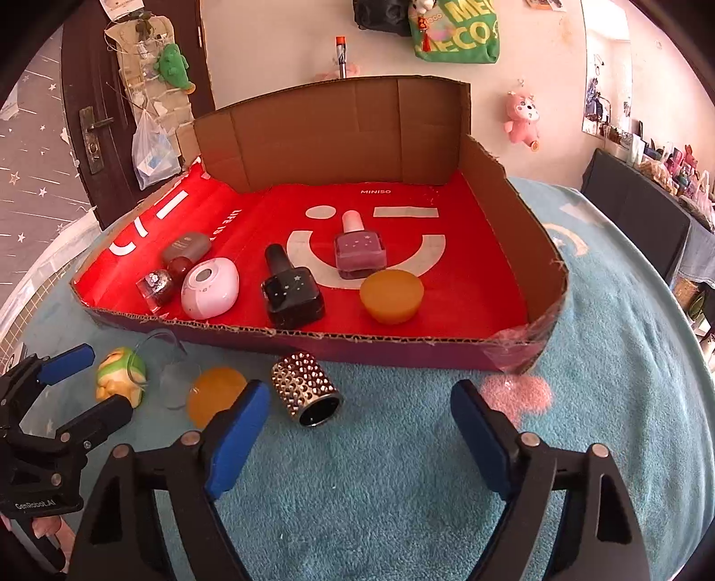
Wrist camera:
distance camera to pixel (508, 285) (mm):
141
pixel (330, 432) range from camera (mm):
121
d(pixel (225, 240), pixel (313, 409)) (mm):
203
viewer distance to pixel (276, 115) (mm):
260
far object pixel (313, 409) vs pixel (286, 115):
pixel (286, 115)
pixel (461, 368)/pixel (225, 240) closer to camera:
pixel (461, 368)
